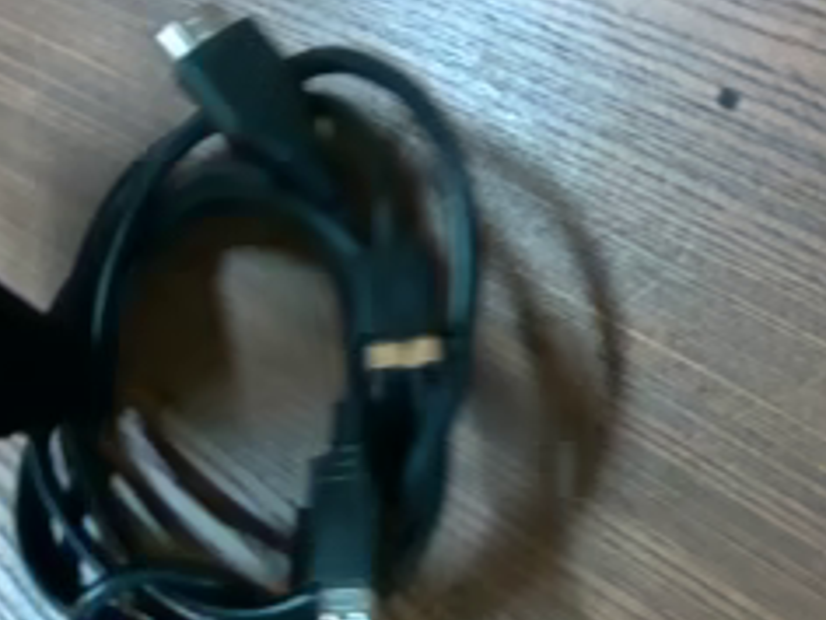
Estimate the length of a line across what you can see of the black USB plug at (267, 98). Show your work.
Actual size ≈ 1.9 cm
Endpoints: (225, 134), (292, 78)
Size in the image = √((292 - 225)² + (134 - 78)²) = 87 px
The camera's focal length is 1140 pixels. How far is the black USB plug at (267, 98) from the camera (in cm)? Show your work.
Distance from the camera = focal length × actual size / size in the image = 1140 × 1.9 / 87 = 24.9 cm
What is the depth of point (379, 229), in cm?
25.1
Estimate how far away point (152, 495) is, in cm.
28.4
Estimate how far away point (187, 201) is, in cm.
27.5
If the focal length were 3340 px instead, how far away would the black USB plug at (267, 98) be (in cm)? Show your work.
Distance from the camera = focal length × actual size / size in the image = 3340 × 1.9 / 87 = 72.9 cm
